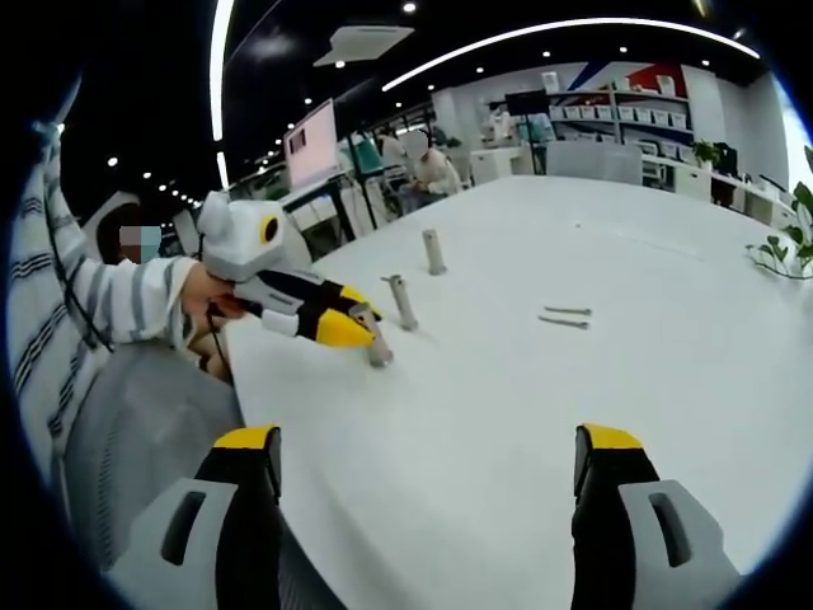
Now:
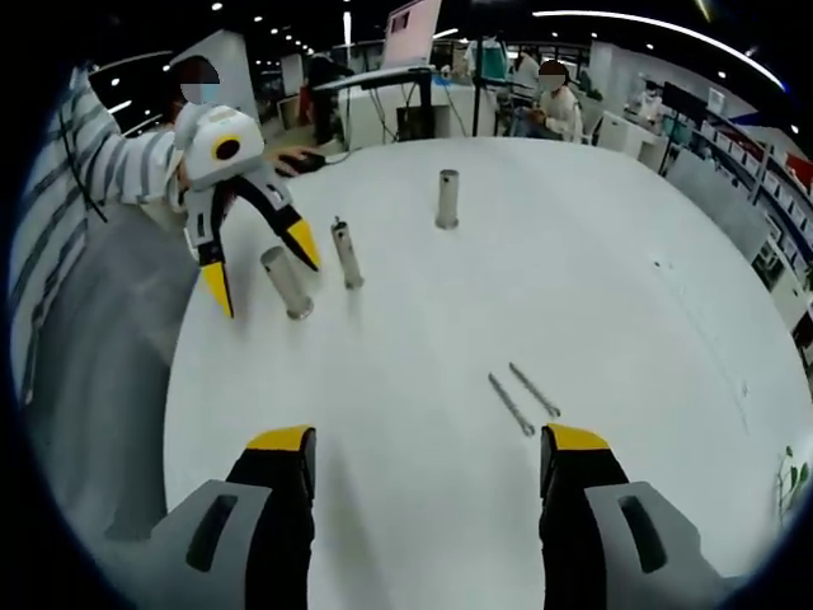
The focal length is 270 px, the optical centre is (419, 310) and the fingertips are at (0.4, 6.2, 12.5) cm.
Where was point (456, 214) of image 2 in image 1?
[443, 262]
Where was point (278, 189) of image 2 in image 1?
[309, 272]
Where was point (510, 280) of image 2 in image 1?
[505, 277]
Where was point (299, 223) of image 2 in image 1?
[344, 289]
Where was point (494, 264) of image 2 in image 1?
[489, 276]
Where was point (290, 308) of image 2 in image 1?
[373, 359]
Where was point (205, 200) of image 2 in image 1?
[259, 285]
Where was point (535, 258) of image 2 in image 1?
[508, 262]
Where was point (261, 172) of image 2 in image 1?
[284, 262]
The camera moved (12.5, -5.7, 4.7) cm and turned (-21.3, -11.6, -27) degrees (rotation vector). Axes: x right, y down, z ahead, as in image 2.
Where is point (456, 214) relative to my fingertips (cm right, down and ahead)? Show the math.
Same point in image 1: (443, 262)
Lens distortion: small
With the camera's turn undone = (443, 262) rotated by (21.3, 11.6, 27) degrees = (556, 179)
Disparity in x = 556 − 456 = 100 px
Pixels from centre = 556 − 419 = 137 px
Depth = (focal length × move right − pixels from centre × move ahead) ÷ disparity = (270 × 12.5 − 137 × 4.7) ÷ 100 = (3375 − 643.9) ÷ 100 = 2731.1 ÷ 100 = 27.3 cm
Right of the camera ≈ 3.9 cm
Down from the camera ≈ -10.3 cm
From the fingertips = (right, down, depth) − fingertips = (3.9, -10.3, 27.3) − (0.4, 6.2, 12.5) = (3.5, -16.5, 14.8) cm
Is that point where the fingertips would close? no
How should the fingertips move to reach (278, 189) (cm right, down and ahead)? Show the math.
Same point in image 1: (309, 272)
Lens distortion: too large to triangulate
Depth by eye ≈ 21.4 cm
Right of the camera ≈ -13.5 cm
Down from the camera ≈ -11.6 cm
From the fingertips = (right, down, depth) − fingertips = (-13.5, -11.6, 21.4) − (0.4, 6.2, 12.5) = (-13.9, -17.8, 8.9) cm
Is that point where the fingertips would close? no
